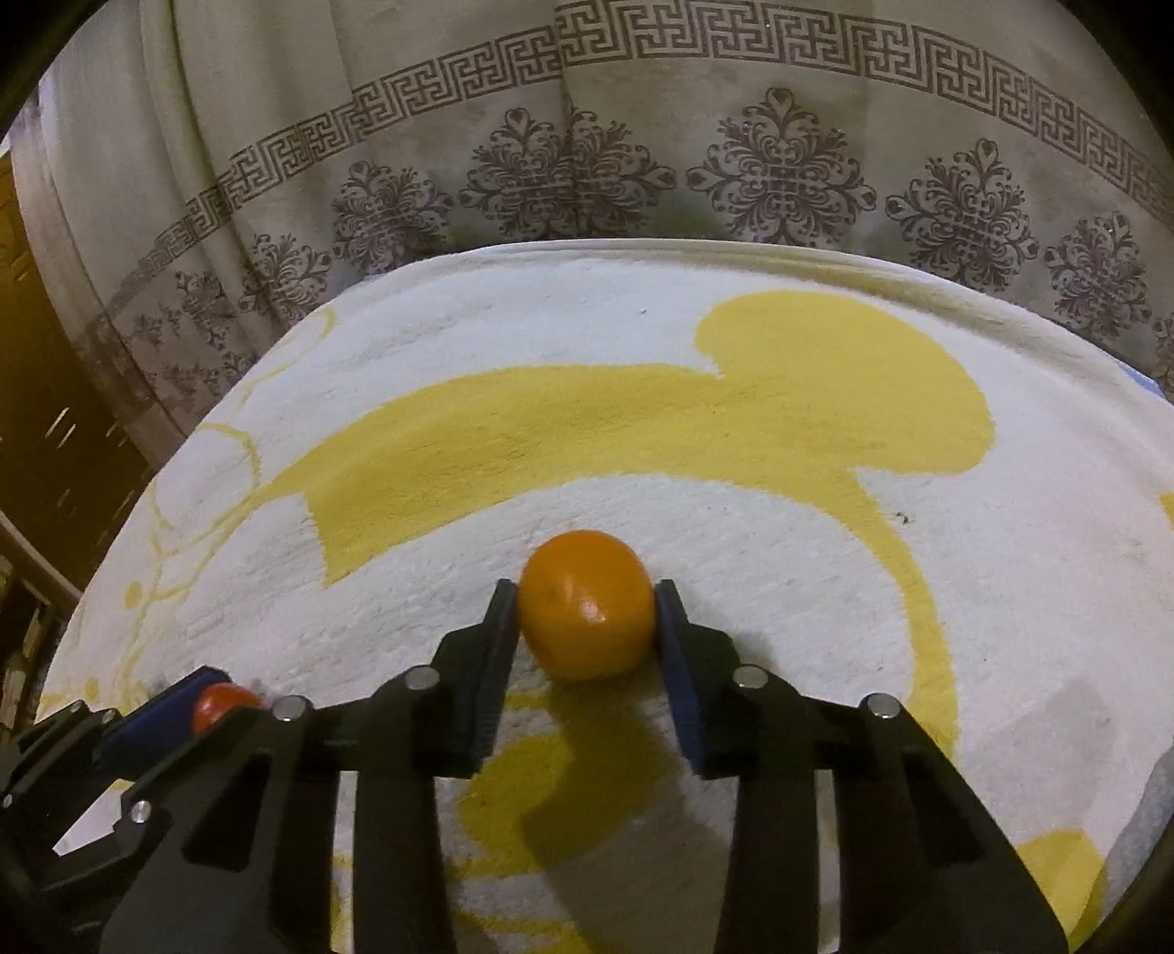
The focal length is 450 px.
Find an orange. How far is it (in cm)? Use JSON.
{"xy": [585, 591], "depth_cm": 10.8}
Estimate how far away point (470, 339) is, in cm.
22.4
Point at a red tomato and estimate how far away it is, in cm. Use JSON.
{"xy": [221, 697], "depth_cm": 8.4}
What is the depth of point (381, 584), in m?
0.143
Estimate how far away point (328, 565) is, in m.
0.150
